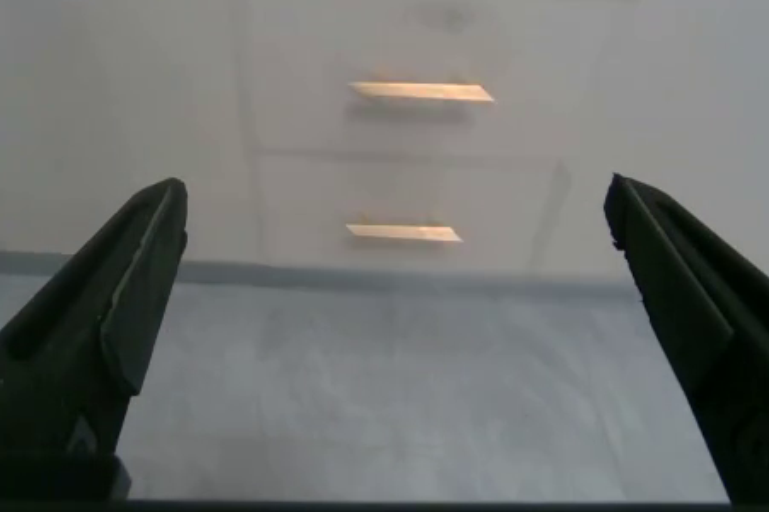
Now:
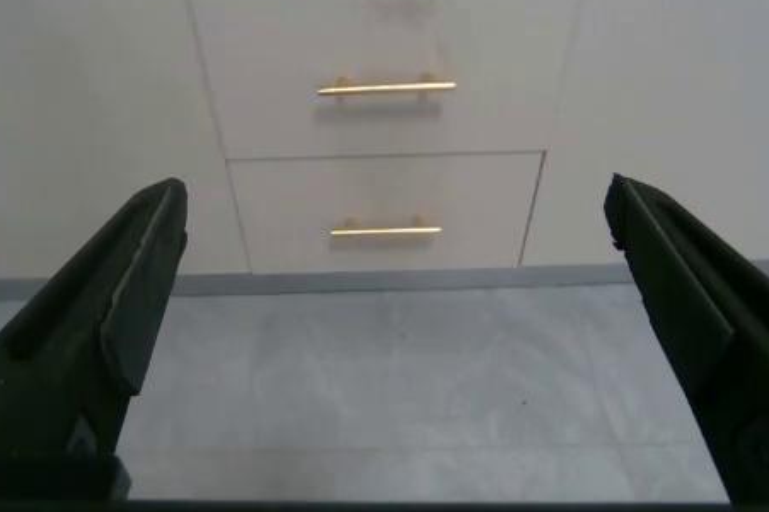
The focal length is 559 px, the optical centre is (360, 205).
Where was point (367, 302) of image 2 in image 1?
[374, 302]
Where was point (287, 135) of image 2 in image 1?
[314, 130]
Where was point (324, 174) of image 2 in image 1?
[346, 171]
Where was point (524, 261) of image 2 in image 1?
[533, 272]
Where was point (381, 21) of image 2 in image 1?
[419, 24]
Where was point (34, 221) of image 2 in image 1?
[51, 197]
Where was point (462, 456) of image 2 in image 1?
[463, 459]
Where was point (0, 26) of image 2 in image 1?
[41, 0]
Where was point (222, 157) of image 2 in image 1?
[247, 147]
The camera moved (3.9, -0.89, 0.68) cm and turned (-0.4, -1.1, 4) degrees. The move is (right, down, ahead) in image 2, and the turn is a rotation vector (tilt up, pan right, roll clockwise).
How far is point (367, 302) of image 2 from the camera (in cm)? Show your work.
Same point in image 1: (374, 302)
Lens distortion: small
Without the rotation = (374, 302) rotated by (0.4, 1.1, -4) degrees = (391, 296)
Parallax in x = 391 - 367 = 24 px
Pixels from centre = 391 - 360 = 31 px
Depth = (focal length * move right - pixels from centre * move ahead) / parallax = (559 * 3.9 - 31 * 0.68) / 24 = (2180.1 - 21.08) / 24 = 2159.02 / 24 = 90.0 cm
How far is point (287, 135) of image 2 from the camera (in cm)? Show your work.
Same point in image 1: (314, 130)
Lens distortion: small
Without the rotation = (314, 130) rotated by (0.4, 1.1, -4) degrees = (319, 129)
Parallax in x = 319 - 287 = 32 px
Pixels from centre = 319 - 360 = -41 px
Depth = (focal length * move right - pixels from centre * move ahead) / parallax = (559 * 3.9 - (-41) * 0.68) / 32 = (2180.1 - (-27.88)) / 32 = 2207.98 / 32 = 69.0 cm
